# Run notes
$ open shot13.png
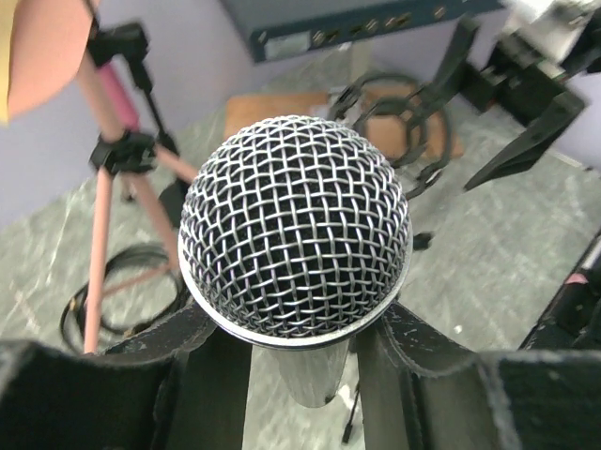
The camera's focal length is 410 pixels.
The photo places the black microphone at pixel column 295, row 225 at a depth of three inches.
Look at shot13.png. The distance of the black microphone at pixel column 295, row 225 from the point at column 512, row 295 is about twenty-three inches.
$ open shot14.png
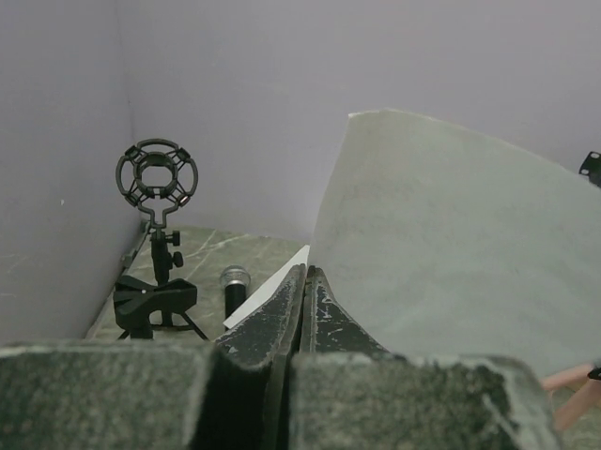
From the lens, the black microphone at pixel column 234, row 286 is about twenty-seven inches away.
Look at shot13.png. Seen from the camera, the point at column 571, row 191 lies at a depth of twenty-seven inches.
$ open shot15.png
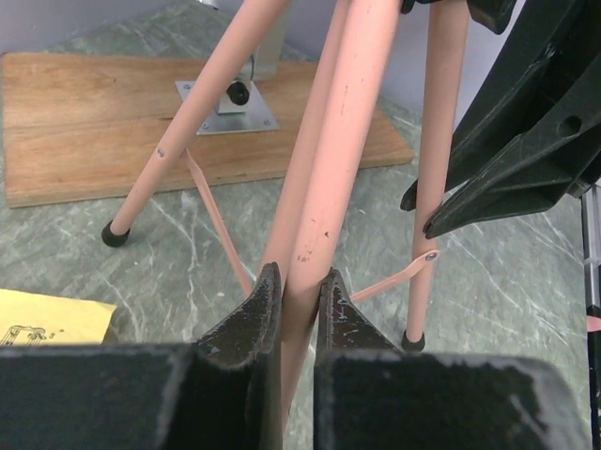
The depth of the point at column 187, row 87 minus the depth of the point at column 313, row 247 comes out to fifteen inches.
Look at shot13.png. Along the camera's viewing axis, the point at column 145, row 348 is three inches out.
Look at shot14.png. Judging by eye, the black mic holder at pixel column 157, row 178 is twenty-one inches from the camera.
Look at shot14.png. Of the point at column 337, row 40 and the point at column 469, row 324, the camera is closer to the point at column 469, row 324.
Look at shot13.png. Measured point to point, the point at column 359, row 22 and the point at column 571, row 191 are nineteen inches apart.
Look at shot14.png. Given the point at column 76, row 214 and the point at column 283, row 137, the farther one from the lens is the point at column 283, row 137.
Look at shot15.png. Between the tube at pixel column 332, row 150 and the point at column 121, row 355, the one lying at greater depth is the tube at pixel column 332, row 150.
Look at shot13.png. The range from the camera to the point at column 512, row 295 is twenty-two inches.
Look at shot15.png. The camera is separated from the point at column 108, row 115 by seventeen inches.
